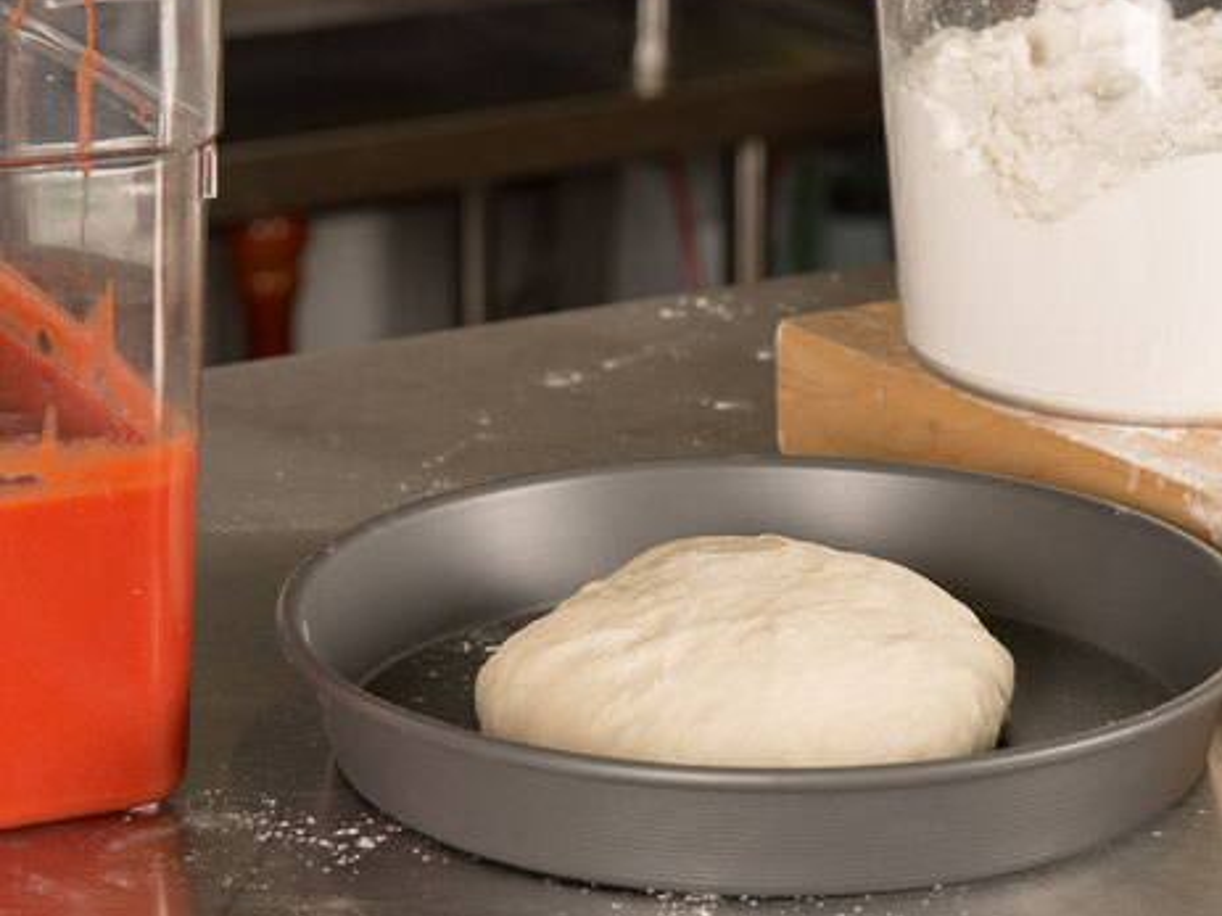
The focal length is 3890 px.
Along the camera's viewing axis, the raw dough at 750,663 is 99.0 cm out.
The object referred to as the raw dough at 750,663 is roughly 13.5 cm long.
